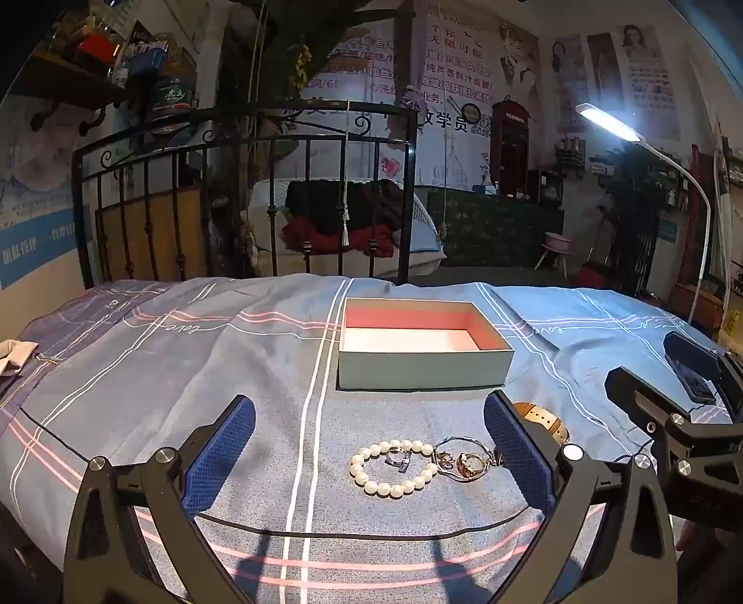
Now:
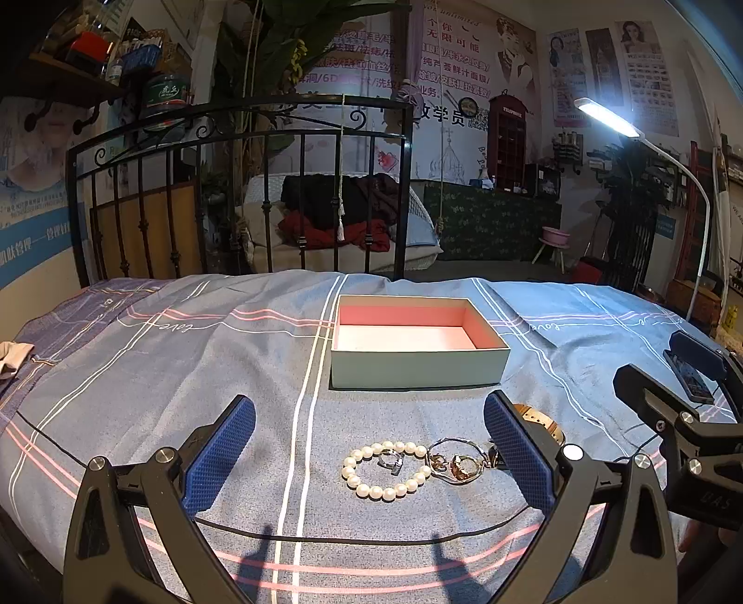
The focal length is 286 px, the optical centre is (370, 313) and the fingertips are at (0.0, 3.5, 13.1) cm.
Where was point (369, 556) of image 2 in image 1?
[378, 551]
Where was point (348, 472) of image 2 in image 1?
[356, 469]
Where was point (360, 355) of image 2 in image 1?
[367, 356]
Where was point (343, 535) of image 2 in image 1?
[352, 531]
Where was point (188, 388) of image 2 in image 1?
[195, 388]
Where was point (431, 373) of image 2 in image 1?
[436, 374]
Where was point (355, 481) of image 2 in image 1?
[364, 478]
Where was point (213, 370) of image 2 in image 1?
[220, 370]
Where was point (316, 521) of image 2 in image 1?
[325, 517]
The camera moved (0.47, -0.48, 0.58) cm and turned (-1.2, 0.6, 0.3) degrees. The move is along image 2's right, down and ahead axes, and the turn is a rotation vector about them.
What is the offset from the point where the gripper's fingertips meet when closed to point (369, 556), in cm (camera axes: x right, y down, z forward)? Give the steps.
In image 1: (378, 551)
Lens distortion: too large to triangulate
Depth by eye ≈ 12.4 cm
Right of the camera ≈ -0.1 cm
Down from the camera ≈ 14.5 cm
From the fingertips = (right, down, depth) − fingertips = (-0.1, 14.5, 12.4) − (0.0, 3.5, 13.1) = (-0.1, 11.0, -0.7) cm
Would the fingertips close on that exact spot? no
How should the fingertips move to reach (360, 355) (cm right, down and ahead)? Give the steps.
In image 1: (367, 356)
Lens distortion: small
Corrected for the turn = (367, 356) rotated by (1.2, -0.6, -0.3) degrees = (364, 350)
Parallax in y = 350 − 355 = -5 px, too small to triangulate
Depth by eye ≈ 28.3 cm
Right of the camera = (x − centre x) × depth / focal length = (360 − 370) × 28.3 / 286 = -1.0 cm
Down from the camera = (y − centre y) × depth / focal length = (355 − 313) × 28.3 / 286 = 4.2 cm
From the fingertips = (right, down, depth) − fingertips = (-1.0, 4.2, 28.3) − (0.0, 3.5, 13.1) = (-1.0, 0.7, 15.2) cm
Would the fingertips close on that exact spot? no
